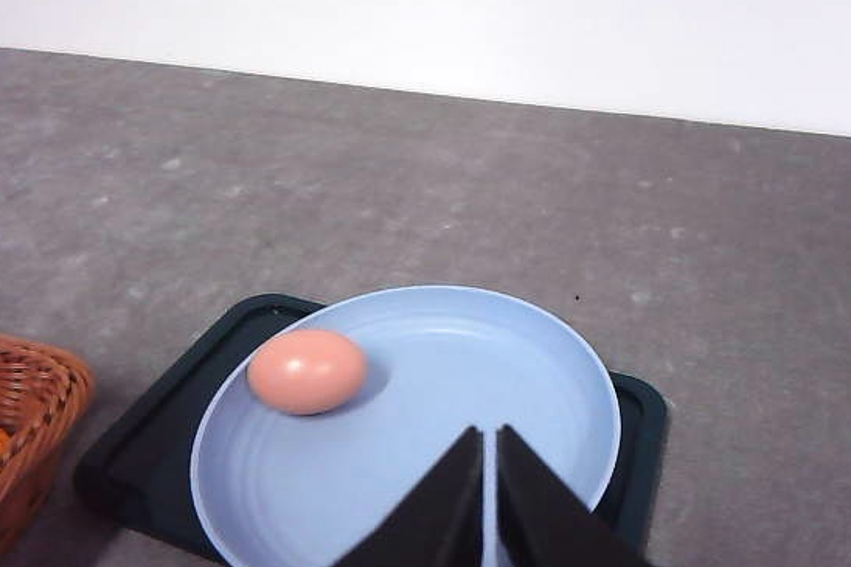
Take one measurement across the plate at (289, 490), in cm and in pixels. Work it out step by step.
Actual size ≈ 19.5 cm
Opposite edges: (192, 445), (618, 438)
Size in pixels = √((618 - 192)² + (445 - 438)²) = 426 px
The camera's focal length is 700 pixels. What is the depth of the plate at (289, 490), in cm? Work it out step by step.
Distance = focal length × actual size / size in pixels = 700 × 19.5 / 426 = 32.0 cm
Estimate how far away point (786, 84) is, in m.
0.634
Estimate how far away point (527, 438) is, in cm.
35.2
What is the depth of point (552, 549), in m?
0.081
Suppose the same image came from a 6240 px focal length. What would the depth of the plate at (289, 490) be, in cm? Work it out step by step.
Distance = focal length × actual size / size in pixels = 6240 × 19.5 / 426 = 285.6 cm
